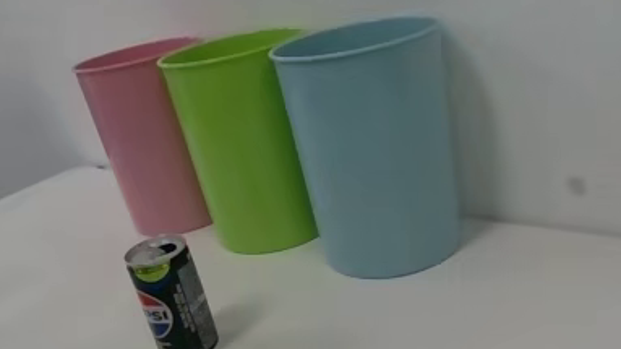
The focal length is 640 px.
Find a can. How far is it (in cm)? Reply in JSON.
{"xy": [174, 301], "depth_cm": 52.4}
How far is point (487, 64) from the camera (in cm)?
62.1
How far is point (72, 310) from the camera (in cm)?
68.0
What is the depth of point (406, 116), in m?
0.561
